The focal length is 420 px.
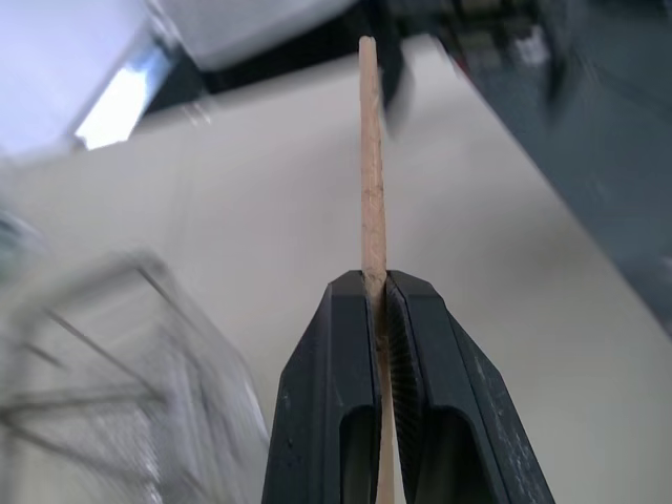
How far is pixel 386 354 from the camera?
0.281 feet

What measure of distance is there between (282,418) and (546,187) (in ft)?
1.293

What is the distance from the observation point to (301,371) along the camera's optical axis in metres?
0.065

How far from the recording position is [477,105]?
0.491 meters

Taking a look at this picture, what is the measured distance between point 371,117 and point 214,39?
890mm

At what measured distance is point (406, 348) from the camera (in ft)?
0.226

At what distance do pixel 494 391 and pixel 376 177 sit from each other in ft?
0.198

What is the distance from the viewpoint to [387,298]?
8.5 centimetres

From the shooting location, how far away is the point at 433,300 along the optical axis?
0.250 feet

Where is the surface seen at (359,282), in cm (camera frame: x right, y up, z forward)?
(0.5, -0.5, 8.6)

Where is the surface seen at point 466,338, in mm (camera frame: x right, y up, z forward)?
(22, -14, 70)

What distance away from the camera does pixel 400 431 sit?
0.072 metres

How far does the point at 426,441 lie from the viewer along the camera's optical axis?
6.3cm

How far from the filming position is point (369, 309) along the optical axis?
0.248 ft

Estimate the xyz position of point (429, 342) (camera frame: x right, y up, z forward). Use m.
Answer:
(0.016, -0.014, 0.068)

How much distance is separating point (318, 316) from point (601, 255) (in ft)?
1.066
